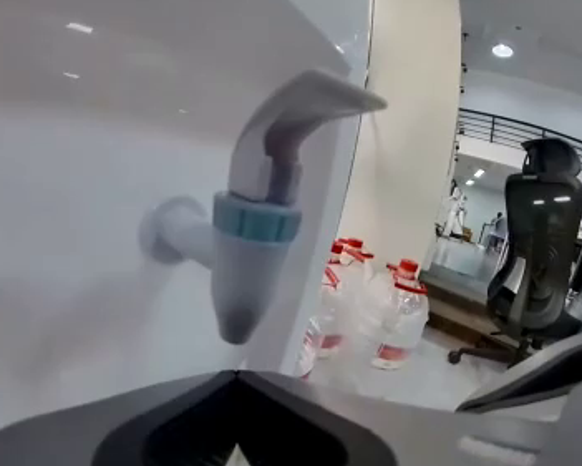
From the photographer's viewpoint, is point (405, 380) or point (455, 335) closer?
point (405, 380)

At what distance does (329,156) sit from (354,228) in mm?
1102

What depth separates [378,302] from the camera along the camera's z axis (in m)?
0.823

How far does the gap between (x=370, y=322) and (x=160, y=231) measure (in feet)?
2.856

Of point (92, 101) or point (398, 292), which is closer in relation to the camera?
point (92, 101)

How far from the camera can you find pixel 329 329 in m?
0.792

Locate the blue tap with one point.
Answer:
[251,229]

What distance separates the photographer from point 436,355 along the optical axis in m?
1.250

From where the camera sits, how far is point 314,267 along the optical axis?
5.48 inches

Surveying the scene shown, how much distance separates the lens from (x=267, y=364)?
5.81 inches

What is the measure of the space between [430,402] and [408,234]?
71.5 centimetres

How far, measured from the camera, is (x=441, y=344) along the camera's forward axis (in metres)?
1.384

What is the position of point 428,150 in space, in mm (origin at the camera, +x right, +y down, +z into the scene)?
(578, -344, 1002)

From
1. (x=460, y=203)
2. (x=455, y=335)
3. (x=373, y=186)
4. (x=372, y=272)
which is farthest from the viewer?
(x=460, y=203)

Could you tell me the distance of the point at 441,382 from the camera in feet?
3.398

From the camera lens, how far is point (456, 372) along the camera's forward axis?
1.126m

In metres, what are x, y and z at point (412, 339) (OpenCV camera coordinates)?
(0.429, 0.355, 0.809)

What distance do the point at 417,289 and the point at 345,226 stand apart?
0.504 metres
